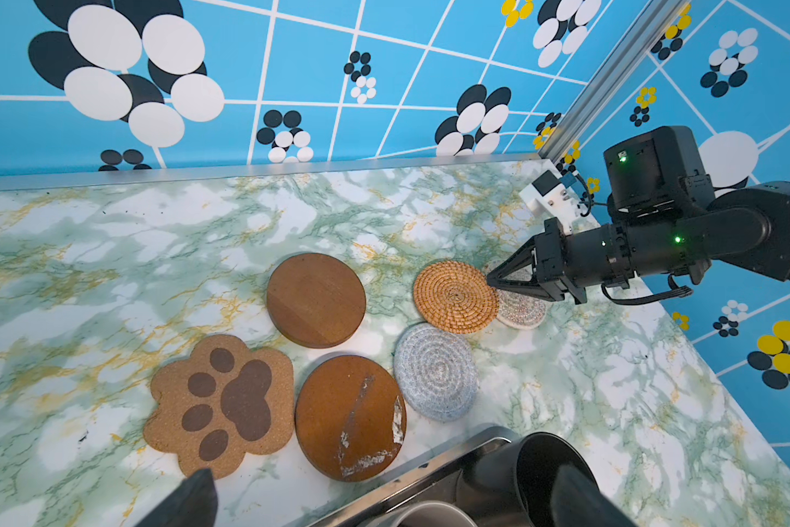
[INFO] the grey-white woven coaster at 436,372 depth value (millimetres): 412
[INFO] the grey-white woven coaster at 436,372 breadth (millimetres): 105
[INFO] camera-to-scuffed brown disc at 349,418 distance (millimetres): 350
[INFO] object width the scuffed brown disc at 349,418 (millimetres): 108
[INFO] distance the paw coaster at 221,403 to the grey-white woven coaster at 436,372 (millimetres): 222
